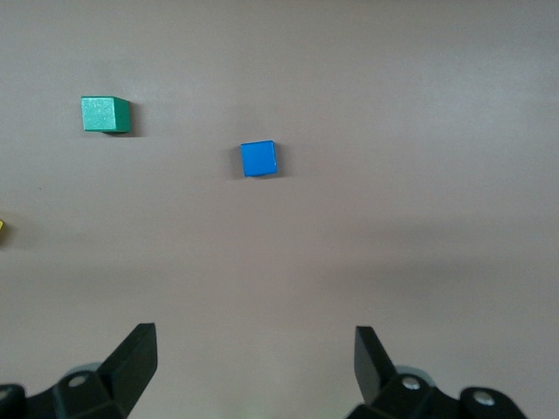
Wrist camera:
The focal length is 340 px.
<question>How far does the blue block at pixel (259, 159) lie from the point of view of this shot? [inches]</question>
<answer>about 20 inches</answer>
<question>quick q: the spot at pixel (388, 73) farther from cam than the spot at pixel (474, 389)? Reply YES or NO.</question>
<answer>YES</answer>
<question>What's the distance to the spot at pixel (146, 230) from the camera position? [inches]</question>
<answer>about 23 inches</answer>
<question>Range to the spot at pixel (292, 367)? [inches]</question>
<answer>about 25 inches</answer>
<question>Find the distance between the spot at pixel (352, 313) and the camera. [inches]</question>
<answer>about 24 inches</answer>
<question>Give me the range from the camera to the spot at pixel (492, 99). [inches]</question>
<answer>about 22 inches</answer>
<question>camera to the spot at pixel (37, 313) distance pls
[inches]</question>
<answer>about 24 inches</answer>
